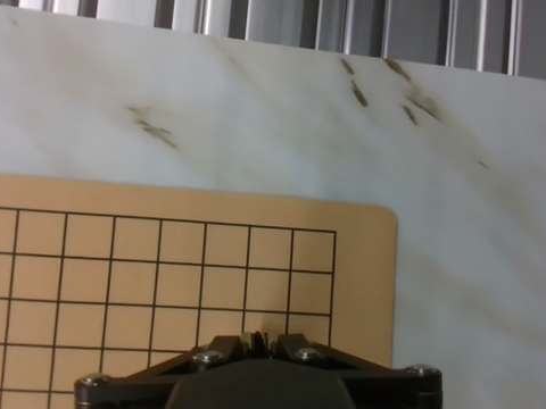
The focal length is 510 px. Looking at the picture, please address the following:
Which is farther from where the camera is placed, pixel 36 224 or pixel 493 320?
pixel 493 320

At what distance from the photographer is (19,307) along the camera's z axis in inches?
10.25

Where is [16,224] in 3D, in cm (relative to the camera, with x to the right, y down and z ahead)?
(-13.1, 1.0, 26.2)

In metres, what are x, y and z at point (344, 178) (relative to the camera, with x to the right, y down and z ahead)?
(0.040, -0.014, 0.287)

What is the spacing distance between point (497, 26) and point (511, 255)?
0.441ft

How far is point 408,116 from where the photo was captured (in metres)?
0.29

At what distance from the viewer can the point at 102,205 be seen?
0.27m

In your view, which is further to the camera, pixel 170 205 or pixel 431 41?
pixel 431 41

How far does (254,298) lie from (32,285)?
11.4 cm

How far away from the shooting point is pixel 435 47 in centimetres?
29.9

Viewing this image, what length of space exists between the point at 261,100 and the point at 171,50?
0.06 m

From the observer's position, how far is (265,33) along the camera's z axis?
11.29 inches

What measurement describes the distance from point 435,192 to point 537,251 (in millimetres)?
70

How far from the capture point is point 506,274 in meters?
0.30

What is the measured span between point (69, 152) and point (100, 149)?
16mm

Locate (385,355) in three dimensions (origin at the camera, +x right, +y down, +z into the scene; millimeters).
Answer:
(62, 83, 285)

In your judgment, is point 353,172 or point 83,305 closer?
point 83,305

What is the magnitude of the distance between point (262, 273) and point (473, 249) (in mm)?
122

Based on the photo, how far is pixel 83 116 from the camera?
0.27 m

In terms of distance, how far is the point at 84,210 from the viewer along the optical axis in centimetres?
26.7

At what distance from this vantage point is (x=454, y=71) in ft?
0.98
